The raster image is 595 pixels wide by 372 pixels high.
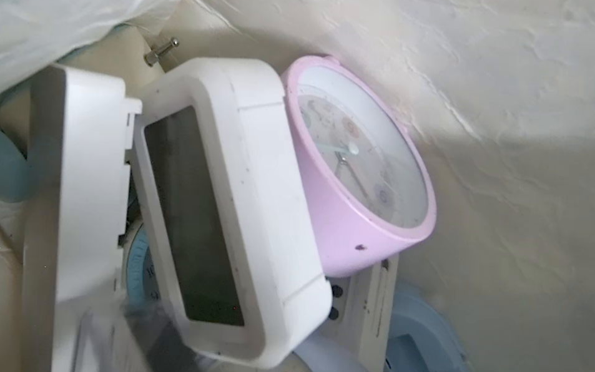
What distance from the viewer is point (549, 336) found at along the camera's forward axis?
0.233 metres

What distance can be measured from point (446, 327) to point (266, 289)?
153mm

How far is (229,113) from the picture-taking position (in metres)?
0.123

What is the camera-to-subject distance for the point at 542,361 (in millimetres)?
236

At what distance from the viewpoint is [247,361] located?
0.128 m

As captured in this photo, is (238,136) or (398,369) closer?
(238,136)

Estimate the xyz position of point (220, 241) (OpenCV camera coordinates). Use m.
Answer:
(-0.024, 0.016, 0.125)

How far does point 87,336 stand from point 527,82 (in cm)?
18.5

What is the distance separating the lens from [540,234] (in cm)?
22.7

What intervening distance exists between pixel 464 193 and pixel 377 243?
0.094 m

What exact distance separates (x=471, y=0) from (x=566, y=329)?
0.156 m

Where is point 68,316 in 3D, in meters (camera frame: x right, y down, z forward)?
(-0.077, 0.041, 0.130)

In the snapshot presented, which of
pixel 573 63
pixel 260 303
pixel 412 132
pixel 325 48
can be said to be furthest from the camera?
pixel 412 132

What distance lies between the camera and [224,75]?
12.3cm

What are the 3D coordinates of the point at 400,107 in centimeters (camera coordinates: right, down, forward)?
(4.6, -3.6, 21.6)

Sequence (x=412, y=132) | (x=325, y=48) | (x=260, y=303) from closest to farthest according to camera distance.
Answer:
(x=260, y=303), (x=325, y=48), (x=412, y=132)

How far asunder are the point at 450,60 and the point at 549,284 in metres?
0.116

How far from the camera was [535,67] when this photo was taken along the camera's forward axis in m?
0.173

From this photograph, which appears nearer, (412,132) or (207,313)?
(207,313)

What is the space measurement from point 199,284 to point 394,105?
0.431ft

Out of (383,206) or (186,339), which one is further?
(383,206)

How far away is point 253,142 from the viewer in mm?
128

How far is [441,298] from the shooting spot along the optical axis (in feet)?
0.849
